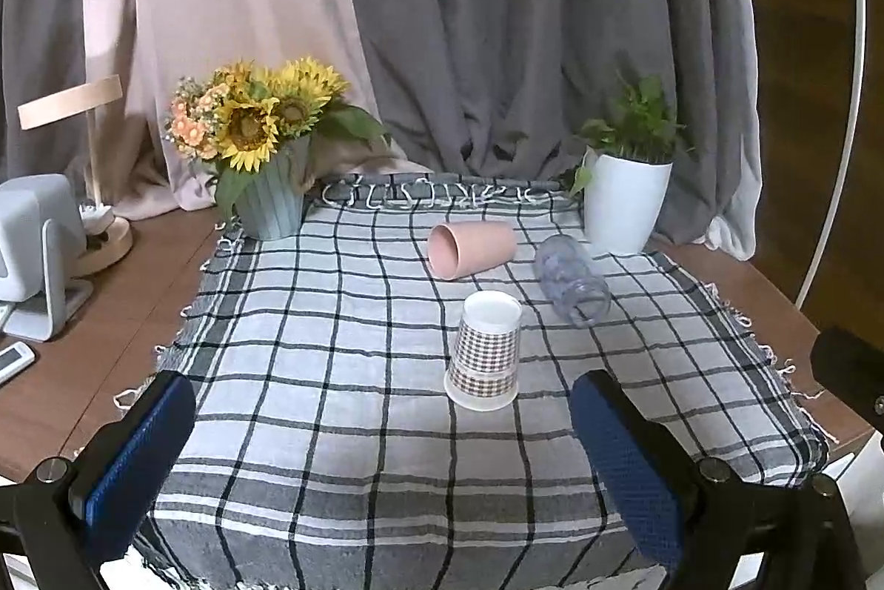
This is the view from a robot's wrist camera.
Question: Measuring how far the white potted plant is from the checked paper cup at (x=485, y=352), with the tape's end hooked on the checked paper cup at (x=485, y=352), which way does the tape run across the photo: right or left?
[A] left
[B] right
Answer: B

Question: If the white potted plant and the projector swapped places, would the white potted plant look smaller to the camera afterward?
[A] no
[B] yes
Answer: A

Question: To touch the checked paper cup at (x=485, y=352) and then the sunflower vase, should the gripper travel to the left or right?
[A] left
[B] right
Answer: A

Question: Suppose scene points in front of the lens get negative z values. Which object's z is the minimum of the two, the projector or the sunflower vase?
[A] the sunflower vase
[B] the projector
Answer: A

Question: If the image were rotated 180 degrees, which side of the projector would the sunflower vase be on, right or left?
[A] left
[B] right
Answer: A

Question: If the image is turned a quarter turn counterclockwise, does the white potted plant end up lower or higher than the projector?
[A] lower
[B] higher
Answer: B

